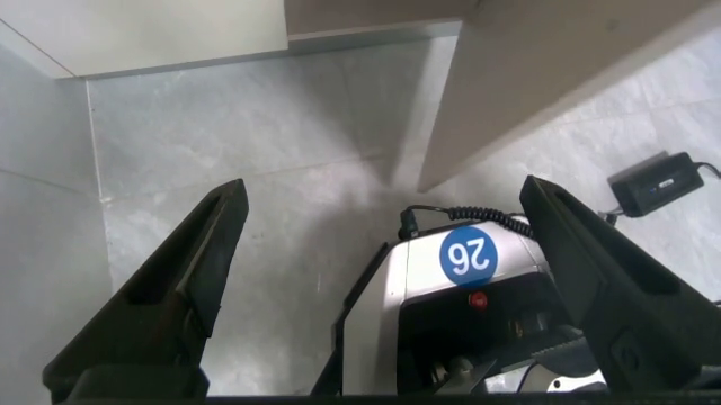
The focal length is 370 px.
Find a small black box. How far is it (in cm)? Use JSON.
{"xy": [665, 180], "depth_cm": 89.7}
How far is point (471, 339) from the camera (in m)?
0.58
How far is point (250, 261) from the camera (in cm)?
78.9
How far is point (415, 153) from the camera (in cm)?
87.0
